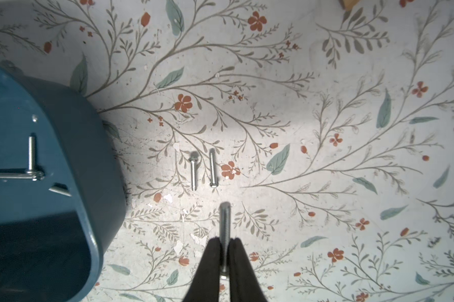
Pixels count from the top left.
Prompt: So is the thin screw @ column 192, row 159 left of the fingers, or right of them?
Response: It's left for the thin screw @ column 192, row 159.

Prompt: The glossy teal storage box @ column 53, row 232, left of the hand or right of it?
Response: Left, that's it.

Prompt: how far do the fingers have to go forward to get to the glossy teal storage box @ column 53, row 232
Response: 6.1 centimetres from the fingertips.

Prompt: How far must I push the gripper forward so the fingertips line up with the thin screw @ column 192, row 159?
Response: 8.1 centimetres more.

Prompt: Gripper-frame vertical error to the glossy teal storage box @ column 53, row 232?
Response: You'd move 6.7 centimetres down.

